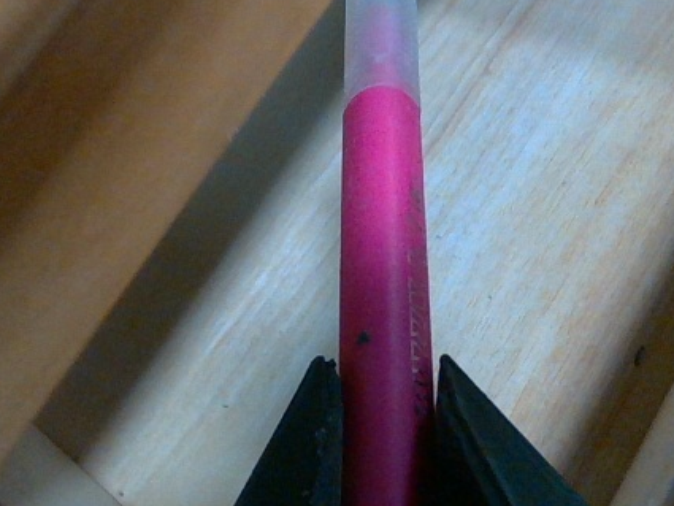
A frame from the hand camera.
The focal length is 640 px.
At what distance from the camera does the pink marker appear, in cm? Answer: Roughly 10 cm
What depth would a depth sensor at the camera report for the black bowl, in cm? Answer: Not in the image
